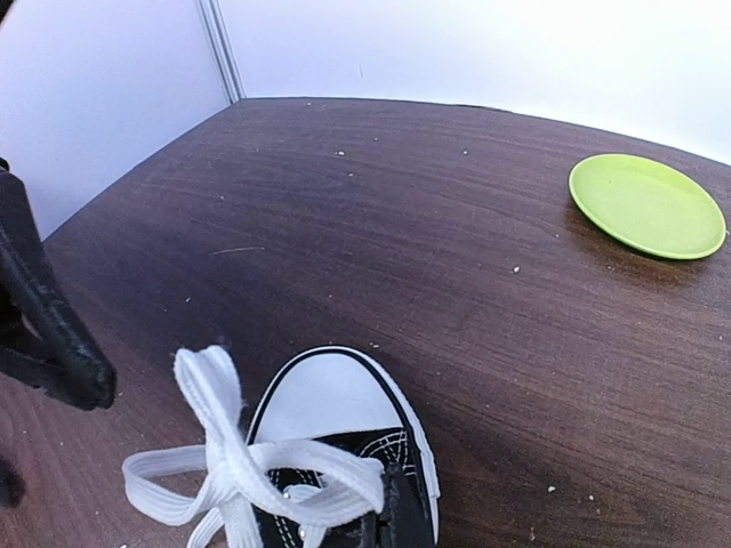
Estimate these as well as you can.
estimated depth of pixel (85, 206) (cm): 47.5
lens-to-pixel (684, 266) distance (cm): 23.2
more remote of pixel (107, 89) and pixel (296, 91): pixel (296, 91)
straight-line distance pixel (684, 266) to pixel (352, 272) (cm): 26.2
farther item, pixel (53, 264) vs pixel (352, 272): pixel (53, 264)
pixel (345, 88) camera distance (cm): 59.3
